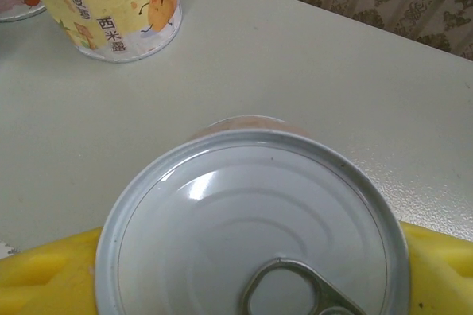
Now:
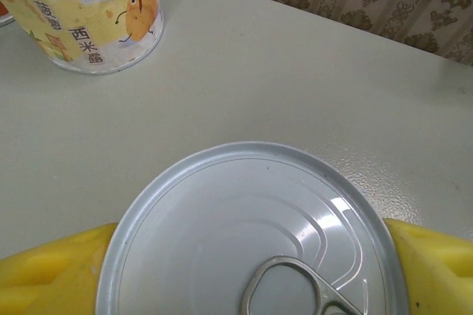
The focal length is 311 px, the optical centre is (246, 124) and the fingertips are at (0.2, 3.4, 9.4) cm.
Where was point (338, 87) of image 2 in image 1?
[348, 81]
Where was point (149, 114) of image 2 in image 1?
[167, 100]
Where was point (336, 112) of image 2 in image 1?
[345, 105]
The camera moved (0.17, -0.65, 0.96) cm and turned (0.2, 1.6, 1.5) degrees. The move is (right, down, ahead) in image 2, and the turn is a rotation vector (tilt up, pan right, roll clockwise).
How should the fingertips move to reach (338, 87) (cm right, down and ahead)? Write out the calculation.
In image 1: (348, 81)
Lens distortion: small
Corrected for the turn = (348, 81) rotated by (-0.2, -1.6, -1.5) degrees = (337, 80)
Parallax in y = 80 - 87 = -7 px, too small to triangulate
Depth by eye: about 18.2 cm
Right of the camera = (x - centre x) * depth / focal length = (338 - 246) * 18.2 / 311 = 5.4 cm
Down from the camera = (y - centre y) * depth / focal length = (87 - 124) * 18.2 / 311 = -2.2 cm
From the fingertips = (right, down, depth) - fingertips = (5.4, -2.2, 18.2) - (0.2, 3.4, 9.4) = (5.2, -5.6, 8.8) cm
Between the fingers? no
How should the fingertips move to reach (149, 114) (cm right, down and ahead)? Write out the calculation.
In image 1: (167, 100)
Lens distortion: small
Corrected for the turn = (167, 100) rotated by (-0.2, -1.6, -1.5) degrees = (157, 103)
Parallax in y = 103 - 114 = -11 px
Pixels from centre = 103 - 124 = -21 px
Depth = (focal length * move down - pixels from centre * move ahead) / parallax = (311 * (-0.65) - (-21) * 0.96) / (-11) = (-202.15 - (-20.16)) / (-11) = -181.99 / (-11) = 16.5 cm
Right of the camera = (x - centre x) * depth / focal length = (149 - 246) * 16.5 / 311 = -5.1 cm
Down from the camera = (y - centre y) * depth / focal length = (114 - 124) * 16.5 / 311 = -0.5 cm
From the fingertips = (right, down, depth) - fingertips = (-5.1, -0.5, 16.5) - (0.2, 3.4, 9.4) = (-5.3, -3.9, 7.1) cm
Between the fingers? no
